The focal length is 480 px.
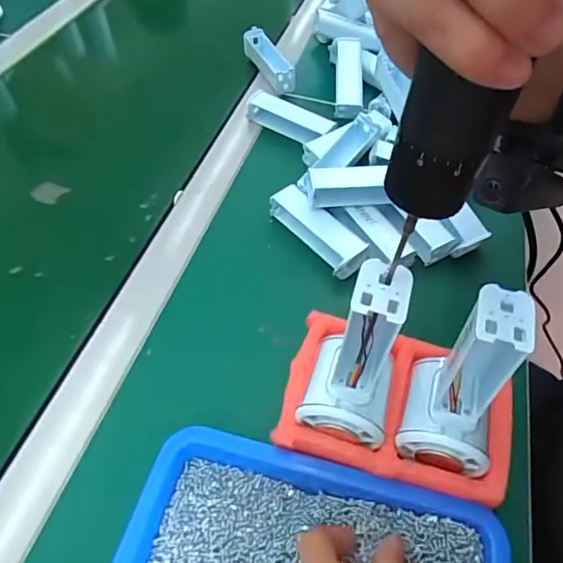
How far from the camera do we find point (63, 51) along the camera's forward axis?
3.513 feet

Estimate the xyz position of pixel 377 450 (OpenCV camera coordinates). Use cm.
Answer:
(6.1, 10.3, 30.9)

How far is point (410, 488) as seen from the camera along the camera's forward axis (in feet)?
1.011

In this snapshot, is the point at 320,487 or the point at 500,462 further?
the point at 320,487

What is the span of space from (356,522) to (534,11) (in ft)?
0.977

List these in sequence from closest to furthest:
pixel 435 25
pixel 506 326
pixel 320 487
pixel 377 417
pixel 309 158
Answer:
1. pixel 435 25
2. pixel 506 326
3. pixel 377 417
4. pixel 320 487
5. pixel 309 158

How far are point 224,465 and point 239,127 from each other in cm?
36.6

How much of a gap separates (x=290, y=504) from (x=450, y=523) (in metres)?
0.099

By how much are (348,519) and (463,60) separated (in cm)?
28.4

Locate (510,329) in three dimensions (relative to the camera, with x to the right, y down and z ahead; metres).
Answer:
(0.104, 0.021, 0.216)

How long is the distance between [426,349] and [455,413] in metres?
0.055

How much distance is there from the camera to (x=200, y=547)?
31.1 cm

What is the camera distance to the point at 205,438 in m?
0.330

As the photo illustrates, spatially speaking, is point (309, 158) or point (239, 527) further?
point (309, 158)

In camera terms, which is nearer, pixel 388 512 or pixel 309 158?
pixel 388 512

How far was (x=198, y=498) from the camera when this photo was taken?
32.3 centimetres

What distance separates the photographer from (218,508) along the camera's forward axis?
32.1 cm

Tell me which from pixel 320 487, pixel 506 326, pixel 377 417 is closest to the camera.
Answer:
pixel 506 326

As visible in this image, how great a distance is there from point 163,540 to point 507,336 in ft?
0.768

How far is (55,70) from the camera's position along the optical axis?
1140 millimetres

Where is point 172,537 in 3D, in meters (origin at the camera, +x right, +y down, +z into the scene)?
(-0.063, 0.150, 0.313)

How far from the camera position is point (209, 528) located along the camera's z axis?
0.316 m

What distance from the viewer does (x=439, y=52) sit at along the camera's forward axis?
0.397 feet
